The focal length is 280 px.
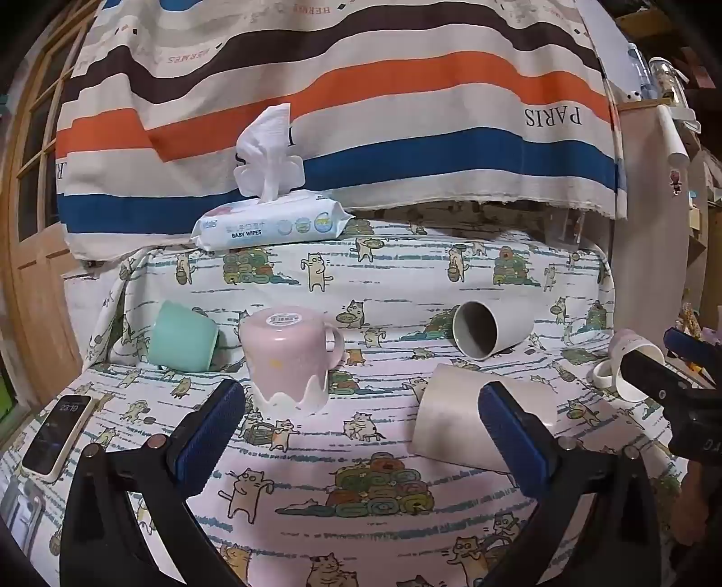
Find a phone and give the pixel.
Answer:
(59, 434)

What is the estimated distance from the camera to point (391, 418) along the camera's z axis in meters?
0.253

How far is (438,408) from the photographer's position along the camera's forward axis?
0.177m

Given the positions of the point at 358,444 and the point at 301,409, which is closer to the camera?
the point at 358,444

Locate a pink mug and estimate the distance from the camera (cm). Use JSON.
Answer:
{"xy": [289, 357], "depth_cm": 23.2}

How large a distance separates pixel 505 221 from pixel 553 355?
0.322m

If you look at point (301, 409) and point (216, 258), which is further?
point (216, 258)

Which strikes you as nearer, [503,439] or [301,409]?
[503,439]

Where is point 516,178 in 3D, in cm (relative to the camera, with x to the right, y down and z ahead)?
(24.1, -19.0, 34.7)

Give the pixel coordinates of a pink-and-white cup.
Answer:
[622, 345]

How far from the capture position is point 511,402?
0.271ft

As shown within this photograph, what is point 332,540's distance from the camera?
0.128 m

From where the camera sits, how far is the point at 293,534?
13.0 cm

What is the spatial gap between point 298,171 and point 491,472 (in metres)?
0.435

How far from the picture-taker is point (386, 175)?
1.322ft

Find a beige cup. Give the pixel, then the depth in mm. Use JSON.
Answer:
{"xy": [469, 420], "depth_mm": 167}

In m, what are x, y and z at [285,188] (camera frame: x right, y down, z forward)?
(-0.112, -0.171, 0.386)

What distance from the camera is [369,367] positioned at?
345 mm

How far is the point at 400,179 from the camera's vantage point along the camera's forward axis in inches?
15.88

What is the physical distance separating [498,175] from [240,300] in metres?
0.411

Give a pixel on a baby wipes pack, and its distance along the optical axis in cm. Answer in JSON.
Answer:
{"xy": [271, 226], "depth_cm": 33.5}

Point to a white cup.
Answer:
[490, 330]

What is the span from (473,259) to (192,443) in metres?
0.398
